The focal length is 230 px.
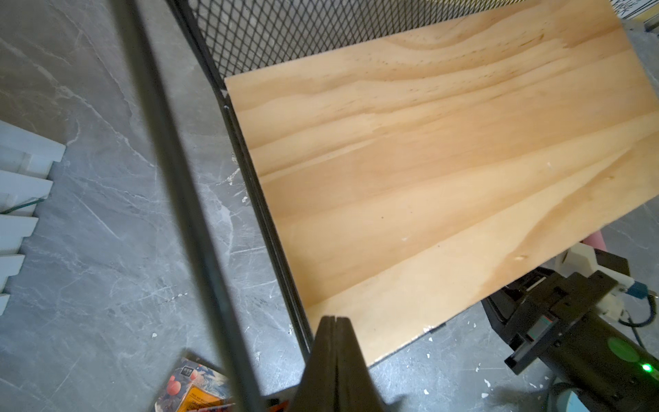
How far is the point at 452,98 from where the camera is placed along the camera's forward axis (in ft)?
0.492

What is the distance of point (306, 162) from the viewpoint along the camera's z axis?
4.99 inches

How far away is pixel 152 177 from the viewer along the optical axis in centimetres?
25.9

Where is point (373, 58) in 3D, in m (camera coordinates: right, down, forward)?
(0.027, -0.083, 0.144)

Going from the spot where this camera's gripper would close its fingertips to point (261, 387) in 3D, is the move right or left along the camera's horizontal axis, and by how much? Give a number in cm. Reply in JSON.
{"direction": "left", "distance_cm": 7.6}

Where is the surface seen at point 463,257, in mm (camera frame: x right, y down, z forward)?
(79, 32, 135)

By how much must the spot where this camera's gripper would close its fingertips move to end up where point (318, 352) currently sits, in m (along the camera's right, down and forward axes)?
(-0.004, -0.005, -0.022)

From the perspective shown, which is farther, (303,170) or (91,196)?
(91,196)

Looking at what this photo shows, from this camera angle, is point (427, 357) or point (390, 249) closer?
point (390, 249)

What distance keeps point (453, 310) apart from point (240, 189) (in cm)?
23.9

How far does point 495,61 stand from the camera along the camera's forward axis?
0.526 ft

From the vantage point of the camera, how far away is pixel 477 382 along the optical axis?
0.962 ft

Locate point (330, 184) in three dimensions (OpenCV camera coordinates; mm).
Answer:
(0, -8, 127)

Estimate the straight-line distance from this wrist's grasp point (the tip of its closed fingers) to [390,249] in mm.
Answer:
52

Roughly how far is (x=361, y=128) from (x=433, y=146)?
0.047 meters

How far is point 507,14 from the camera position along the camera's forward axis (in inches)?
6.61

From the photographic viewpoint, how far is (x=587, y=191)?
0.517 feet

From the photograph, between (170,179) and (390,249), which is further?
(170,179)

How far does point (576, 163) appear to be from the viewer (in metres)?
0.159

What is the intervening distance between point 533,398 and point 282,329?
1.123ft

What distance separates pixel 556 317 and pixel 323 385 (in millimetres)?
201

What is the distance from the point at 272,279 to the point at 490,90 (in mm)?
259

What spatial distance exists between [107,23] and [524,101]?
0.437 metres

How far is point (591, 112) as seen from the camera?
16.8cm

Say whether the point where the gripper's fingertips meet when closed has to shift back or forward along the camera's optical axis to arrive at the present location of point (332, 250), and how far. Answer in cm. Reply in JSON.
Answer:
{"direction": "forward", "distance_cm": 2.4}
